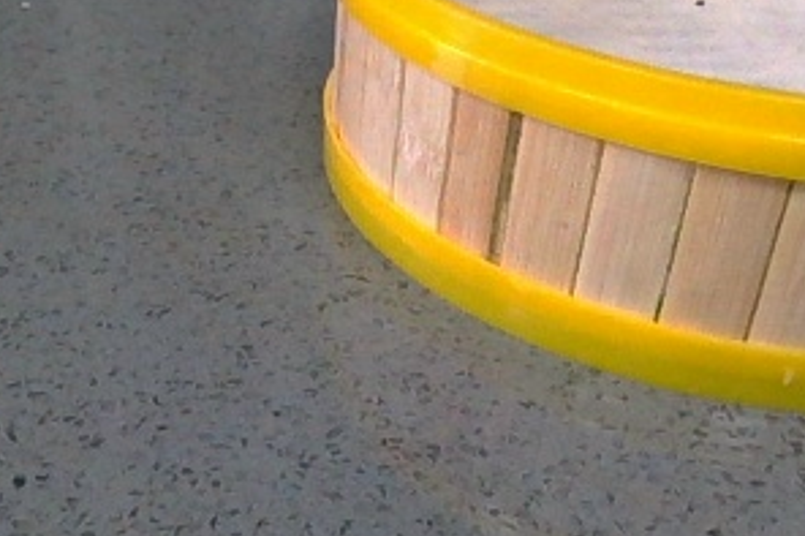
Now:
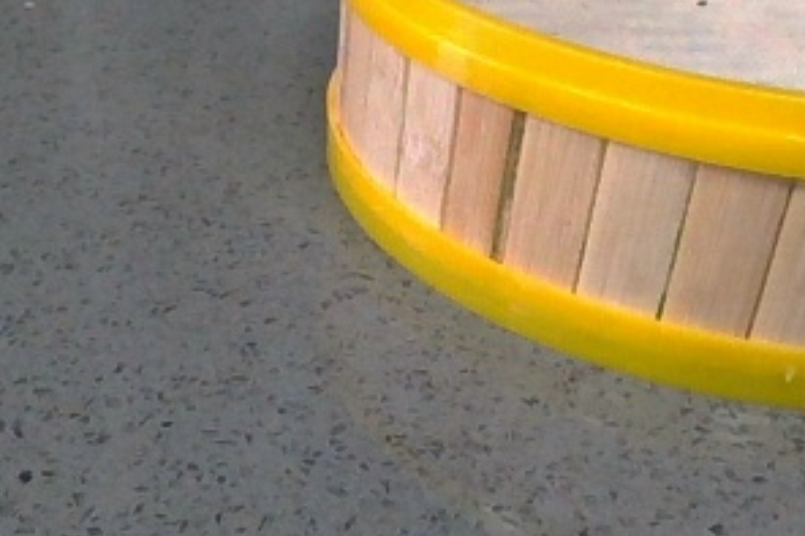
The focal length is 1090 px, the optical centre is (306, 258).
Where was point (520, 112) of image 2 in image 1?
[516, 114]
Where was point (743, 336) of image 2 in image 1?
[741, 338]
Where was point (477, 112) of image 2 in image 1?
[473, 114]
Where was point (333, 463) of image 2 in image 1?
[328, 467]
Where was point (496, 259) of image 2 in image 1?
[493, 261]
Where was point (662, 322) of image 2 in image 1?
[659, 324]
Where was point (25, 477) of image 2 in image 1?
[19, 481]
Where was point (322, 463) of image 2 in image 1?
[317, 467]
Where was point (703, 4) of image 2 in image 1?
[701, 4]
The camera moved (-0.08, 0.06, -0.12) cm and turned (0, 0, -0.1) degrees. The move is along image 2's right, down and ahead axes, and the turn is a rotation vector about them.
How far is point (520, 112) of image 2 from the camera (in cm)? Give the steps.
In image 1: (516, 114)
Lens distortion: small
Corrected for the turn = (516, 114) rotated by (0, 0, 0.1) degrees = (516, 114)
Disparity in x = 516 - 520 = -4 px, too small to triangulate
Depth by eye ≈ 22.0 cm
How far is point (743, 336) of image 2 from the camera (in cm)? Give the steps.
In image 1: (741, 338)
Lens distortion: small
Corrected for the turn = (741, 338) rotated by (0, 0, 0.1) degrees = (741, 339)
Disparity in y = 339 - 336 = 3 px, too small to triangulate
Depth by eye ≈ 21.8 cm
